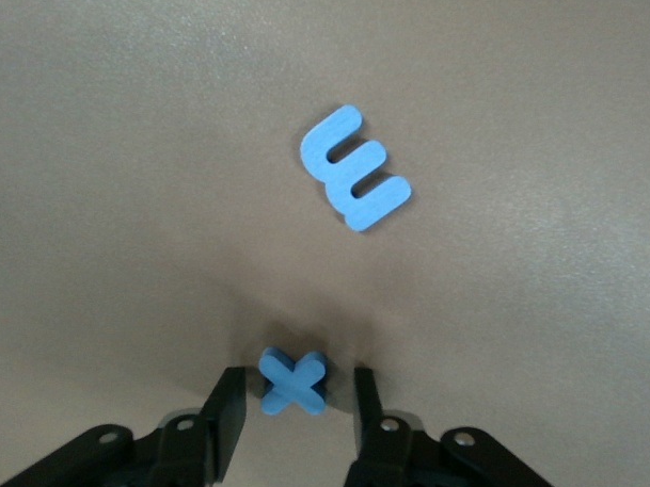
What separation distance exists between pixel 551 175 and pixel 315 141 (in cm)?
7.8

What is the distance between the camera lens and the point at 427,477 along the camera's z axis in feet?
0.342

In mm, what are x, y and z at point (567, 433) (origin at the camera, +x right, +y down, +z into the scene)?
(90, 71, 152)

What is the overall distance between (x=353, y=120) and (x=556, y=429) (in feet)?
0.442

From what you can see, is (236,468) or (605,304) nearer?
(605,304)

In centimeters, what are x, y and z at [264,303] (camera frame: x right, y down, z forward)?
(-2.2, 2.2, 15.1)

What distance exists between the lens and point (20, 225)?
15.2cm

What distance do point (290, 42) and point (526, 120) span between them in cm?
8.0

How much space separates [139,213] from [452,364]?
0.413 feet

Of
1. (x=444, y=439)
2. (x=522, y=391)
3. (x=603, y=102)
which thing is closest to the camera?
(x=444, y=439)

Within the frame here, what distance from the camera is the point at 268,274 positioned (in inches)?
5.85

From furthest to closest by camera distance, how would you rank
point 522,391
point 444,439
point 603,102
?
point 522,391
point 603,102
point 444,439

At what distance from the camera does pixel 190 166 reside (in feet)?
0.469

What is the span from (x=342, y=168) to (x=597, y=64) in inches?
3.34

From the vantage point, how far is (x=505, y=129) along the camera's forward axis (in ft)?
0.438

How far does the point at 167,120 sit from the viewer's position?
0.461 ft

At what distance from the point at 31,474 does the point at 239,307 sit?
0.246 feet

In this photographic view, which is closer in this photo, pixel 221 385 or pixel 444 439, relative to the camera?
pixel 444 439

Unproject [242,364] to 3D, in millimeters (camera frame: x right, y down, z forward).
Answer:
(-31, 46, 156)

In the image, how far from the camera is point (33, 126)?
14.4cm

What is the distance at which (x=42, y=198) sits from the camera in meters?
0.149

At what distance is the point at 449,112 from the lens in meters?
0.134

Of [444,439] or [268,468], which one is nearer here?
[444,439]
